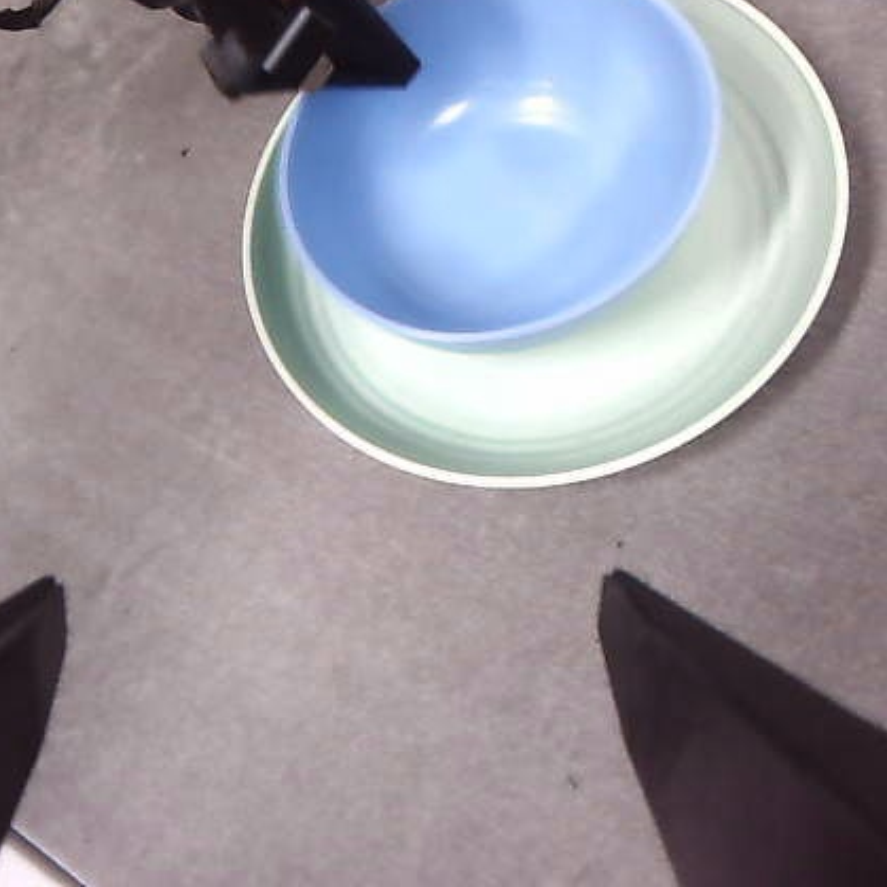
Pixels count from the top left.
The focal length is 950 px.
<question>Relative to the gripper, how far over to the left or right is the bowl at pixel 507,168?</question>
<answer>6.5 centimetres right.</answer>
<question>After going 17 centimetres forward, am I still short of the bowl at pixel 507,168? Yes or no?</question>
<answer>Yes.</answer>
